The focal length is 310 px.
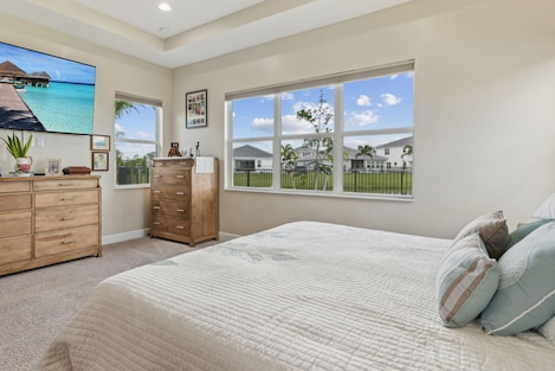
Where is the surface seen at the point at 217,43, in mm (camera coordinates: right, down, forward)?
(-797, -1864, 3959)

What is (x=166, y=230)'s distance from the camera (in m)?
4.42

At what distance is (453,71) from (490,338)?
8.98ft

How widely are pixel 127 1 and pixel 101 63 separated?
1113 mm

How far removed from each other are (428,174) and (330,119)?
128cm

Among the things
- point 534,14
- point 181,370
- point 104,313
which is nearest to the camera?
point 181,370

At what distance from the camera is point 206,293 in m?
1.12

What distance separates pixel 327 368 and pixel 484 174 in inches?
108

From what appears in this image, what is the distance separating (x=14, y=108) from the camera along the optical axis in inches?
127

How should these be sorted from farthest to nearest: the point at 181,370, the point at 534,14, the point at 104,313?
the point at 534,14, the point at 104,313, the point at 181,370

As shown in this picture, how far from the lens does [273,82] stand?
3.98 m

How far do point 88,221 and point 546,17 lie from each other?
15.9 feet

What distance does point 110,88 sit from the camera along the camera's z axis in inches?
164

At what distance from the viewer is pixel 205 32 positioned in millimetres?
3828

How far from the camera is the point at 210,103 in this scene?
15.0 feet

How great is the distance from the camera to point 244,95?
170 inches

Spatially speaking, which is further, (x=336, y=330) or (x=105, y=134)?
(x=105, y=134)

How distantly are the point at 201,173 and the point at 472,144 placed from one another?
3139mm

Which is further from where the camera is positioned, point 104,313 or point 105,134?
point 105,134

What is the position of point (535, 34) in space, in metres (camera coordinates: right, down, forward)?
(2.11, -1.24, 2.60)

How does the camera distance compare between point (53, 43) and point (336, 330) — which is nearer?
point (336, 330)

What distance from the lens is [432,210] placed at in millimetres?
3079

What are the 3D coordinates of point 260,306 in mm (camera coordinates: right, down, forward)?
(-57, 392, 1034)
